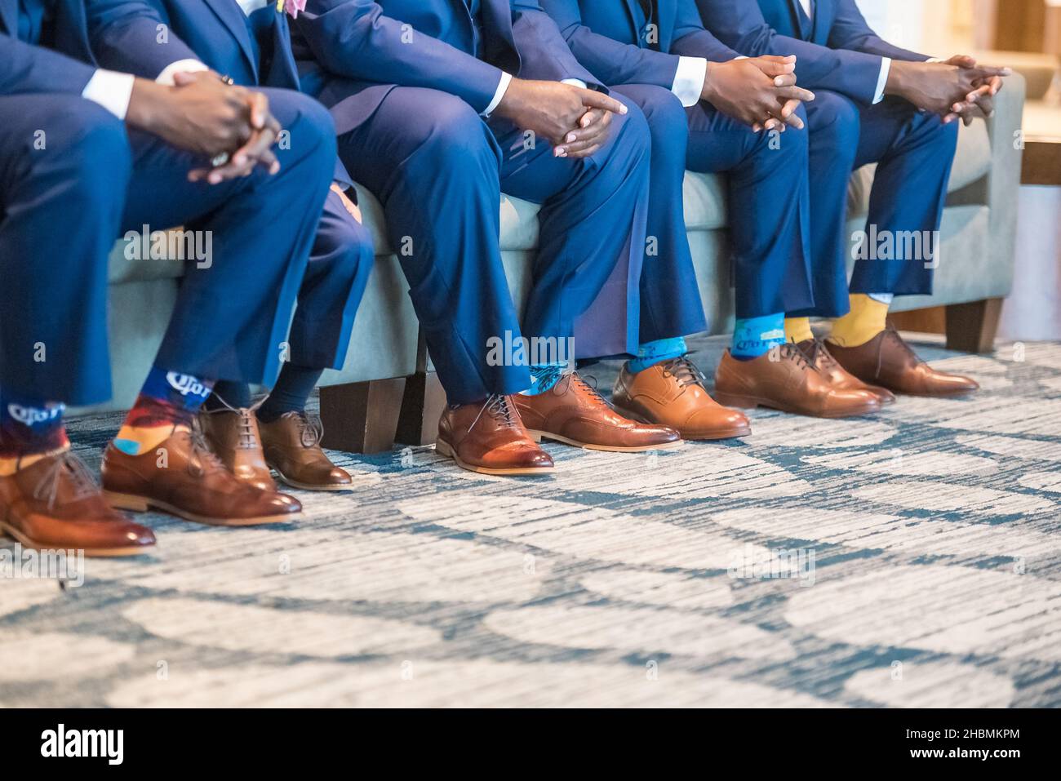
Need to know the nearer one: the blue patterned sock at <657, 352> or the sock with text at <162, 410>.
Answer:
The sock with text.
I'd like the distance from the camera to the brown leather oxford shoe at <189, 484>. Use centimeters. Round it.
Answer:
I'd say 271 cm.
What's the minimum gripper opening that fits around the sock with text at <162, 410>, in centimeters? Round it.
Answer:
About 8 cm across.
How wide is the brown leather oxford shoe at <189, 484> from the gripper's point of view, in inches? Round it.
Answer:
About 5 in across.
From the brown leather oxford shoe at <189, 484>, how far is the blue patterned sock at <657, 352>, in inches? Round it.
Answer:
Just about 40 in.
